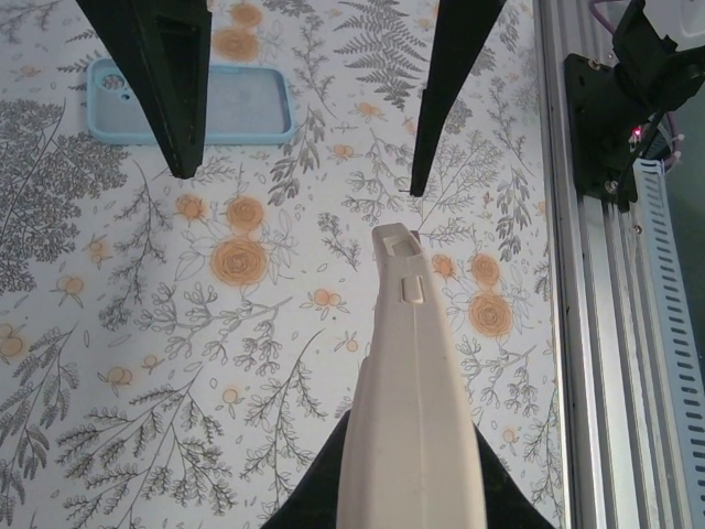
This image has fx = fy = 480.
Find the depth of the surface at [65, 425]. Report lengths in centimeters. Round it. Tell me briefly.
The range from the camera to the surface at [65, 425] is 29 cm.
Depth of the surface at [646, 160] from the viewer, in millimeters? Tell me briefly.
Seen from the camera, the surface at [646, 160] lies at a depth of 513 mm.
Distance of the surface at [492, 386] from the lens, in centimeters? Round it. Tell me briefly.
Relative to the camera, the surface at [492, 386] sits at a depth of 36 cm.
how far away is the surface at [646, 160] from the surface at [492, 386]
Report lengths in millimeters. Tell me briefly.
The straight-line distance between the surface at [492, 386] and the surface at [646, 160] is 345 mm.
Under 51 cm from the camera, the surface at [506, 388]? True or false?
True
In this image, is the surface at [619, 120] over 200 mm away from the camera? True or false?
True
